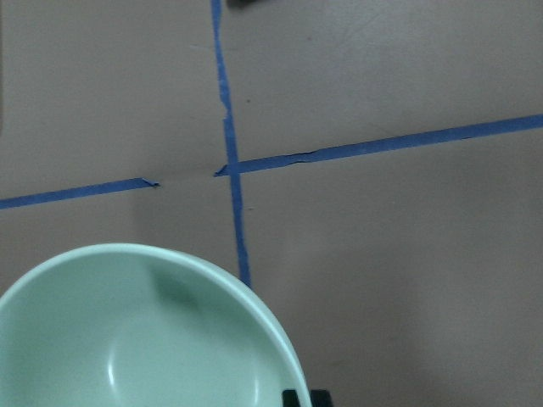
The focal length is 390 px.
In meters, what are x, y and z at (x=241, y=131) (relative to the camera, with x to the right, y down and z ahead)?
(-0.028, -0.062, 0.347)

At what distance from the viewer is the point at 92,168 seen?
0.380 meters

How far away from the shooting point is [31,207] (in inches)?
15.48

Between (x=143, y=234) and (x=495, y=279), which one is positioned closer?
(x=495, y=279)

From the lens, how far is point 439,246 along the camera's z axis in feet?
1.003

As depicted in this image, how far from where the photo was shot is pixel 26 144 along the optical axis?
0.398 meters

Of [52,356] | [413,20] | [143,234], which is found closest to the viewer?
[52,356]

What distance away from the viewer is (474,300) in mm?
298

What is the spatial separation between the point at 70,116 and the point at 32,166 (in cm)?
6.5

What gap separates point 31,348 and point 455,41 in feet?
1.136

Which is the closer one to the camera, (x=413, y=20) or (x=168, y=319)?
(x=168, y=319)

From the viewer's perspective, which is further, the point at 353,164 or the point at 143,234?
the point at 143,234

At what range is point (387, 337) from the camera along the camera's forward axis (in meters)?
0.311

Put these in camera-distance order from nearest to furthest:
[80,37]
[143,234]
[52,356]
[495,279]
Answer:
1. [52,356]
2. [495,279]
3. [143,234]
4. [80,37]

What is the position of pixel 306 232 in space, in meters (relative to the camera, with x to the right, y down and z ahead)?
(0.029, 0.026, 0.330)

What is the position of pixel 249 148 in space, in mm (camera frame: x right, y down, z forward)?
(-21, -47, 345)

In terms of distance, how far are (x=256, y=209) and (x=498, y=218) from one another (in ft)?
0.624

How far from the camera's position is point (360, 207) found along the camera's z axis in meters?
0.321

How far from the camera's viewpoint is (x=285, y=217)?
33.4 cm

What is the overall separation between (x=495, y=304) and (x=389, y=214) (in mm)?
102

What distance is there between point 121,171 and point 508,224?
333mm

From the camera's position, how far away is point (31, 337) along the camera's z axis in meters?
0.177

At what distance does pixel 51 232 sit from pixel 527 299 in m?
0.420
